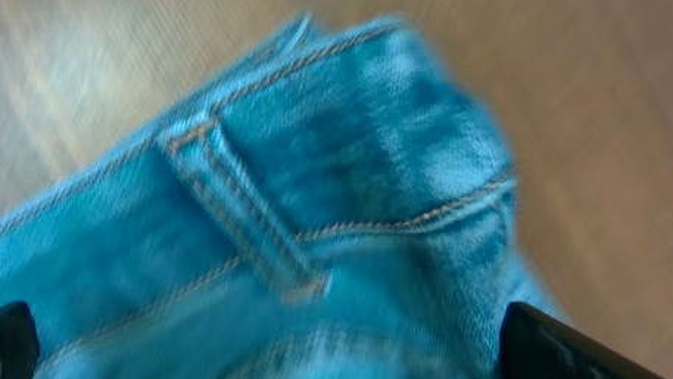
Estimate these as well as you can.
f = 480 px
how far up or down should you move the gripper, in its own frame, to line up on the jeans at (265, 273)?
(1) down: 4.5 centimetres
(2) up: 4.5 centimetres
(1) down: 4.5 centimetres
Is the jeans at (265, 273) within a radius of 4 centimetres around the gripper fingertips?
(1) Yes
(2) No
(2) No
